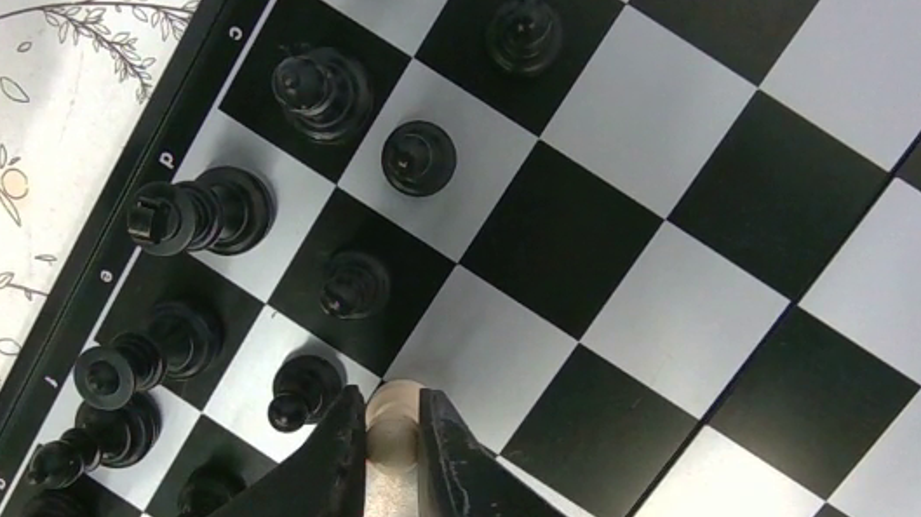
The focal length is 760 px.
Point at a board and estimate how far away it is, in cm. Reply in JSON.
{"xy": [758, 308], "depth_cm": 15.9}
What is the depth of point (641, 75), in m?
0.15
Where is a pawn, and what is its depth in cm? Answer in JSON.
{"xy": [307, 380], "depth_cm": 16.9}
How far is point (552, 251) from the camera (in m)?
0.16
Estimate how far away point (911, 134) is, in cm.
14.9
